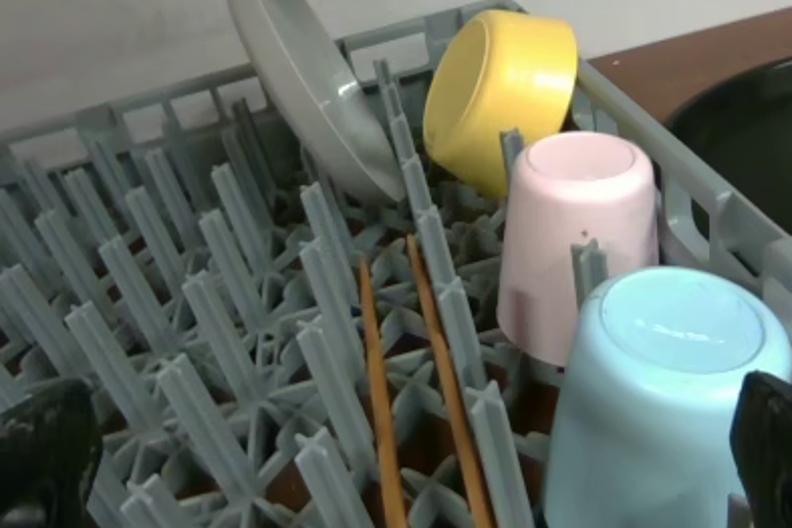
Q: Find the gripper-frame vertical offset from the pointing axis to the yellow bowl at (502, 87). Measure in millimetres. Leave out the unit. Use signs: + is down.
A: 39
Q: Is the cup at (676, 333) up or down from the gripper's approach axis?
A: down
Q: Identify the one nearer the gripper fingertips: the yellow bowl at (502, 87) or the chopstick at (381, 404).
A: chopstick
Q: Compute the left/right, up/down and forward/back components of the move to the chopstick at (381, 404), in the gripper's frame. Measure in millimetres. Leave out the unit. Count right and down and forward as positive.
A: [-17, 145, 147]
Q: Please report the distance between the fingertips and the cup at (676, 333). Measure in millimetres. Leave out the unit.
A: 112
